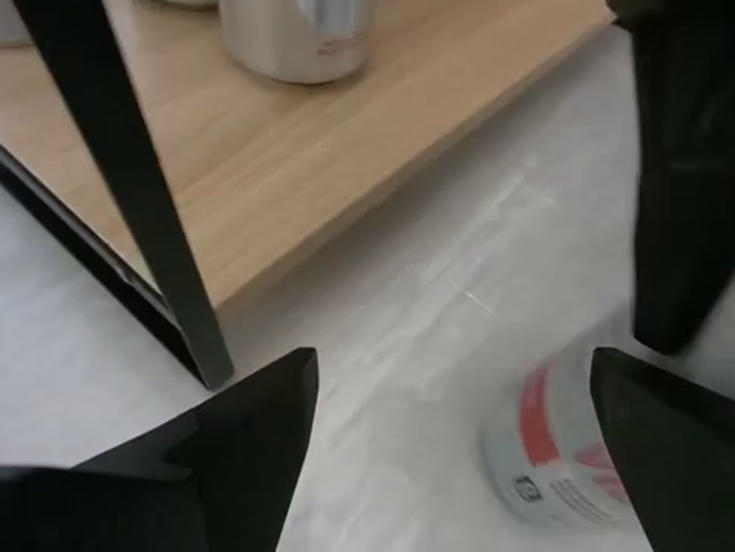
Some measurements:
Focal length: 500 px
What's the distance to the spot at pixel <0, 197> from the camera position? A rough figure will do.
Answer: About 9 in
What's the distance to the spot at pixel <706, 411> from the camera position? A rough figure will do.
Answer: About 3 in
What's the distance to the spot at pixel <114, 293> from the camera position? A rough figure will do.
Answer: About 8 in
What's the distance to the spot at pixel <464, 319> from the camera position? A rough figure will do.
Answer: About 8 in
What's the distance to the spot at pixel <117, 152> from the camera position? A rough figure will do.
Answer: About 4 in
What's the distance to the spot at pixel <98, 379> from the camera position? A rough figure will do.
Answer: About 7 in
